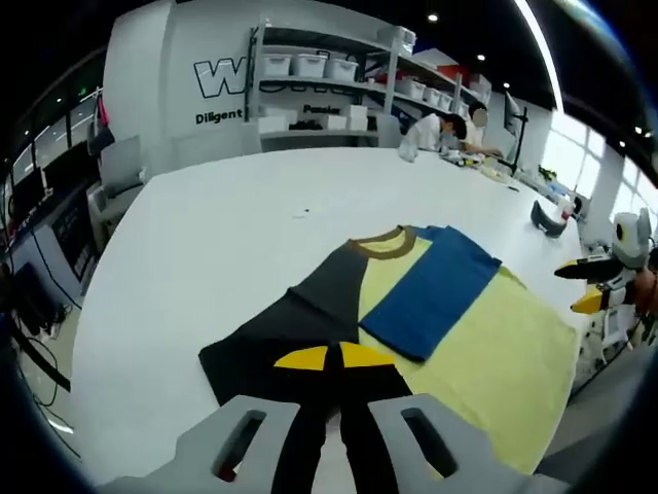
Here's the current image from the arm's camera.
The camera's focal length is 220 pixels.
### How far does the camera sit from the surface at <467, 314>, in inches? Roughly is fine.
10 in

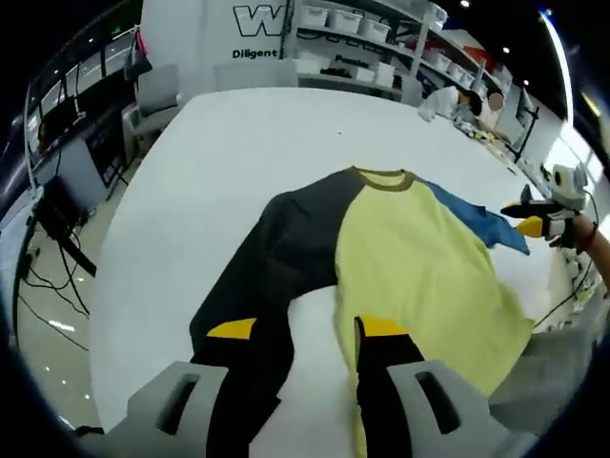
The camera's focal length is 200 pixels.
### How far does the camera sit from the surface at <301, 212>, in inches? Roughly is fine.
7 in

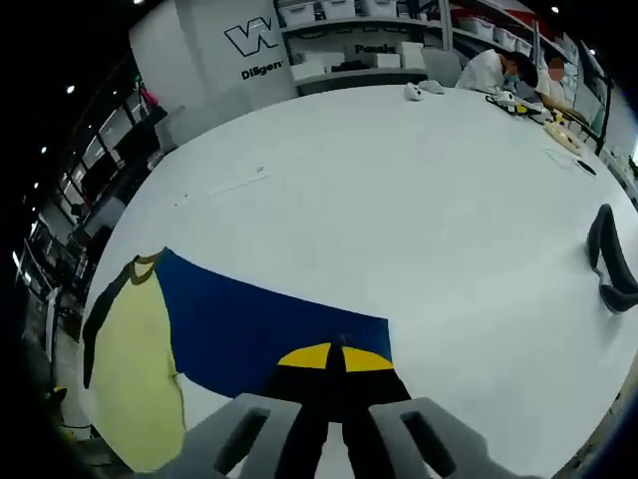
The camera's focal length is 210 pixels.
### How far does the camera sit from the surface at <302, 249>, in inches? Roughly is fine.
9 in

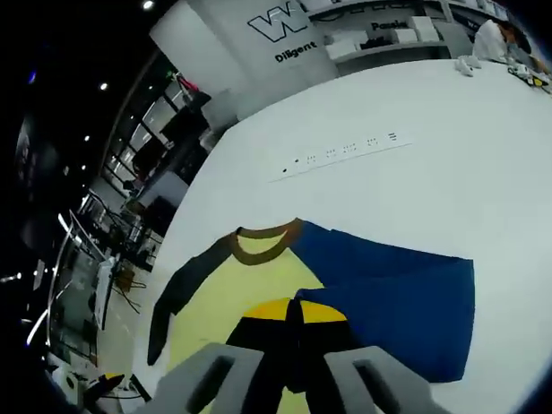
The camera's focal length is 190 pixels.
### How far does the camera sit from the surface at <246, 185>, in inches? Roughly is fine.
18 in

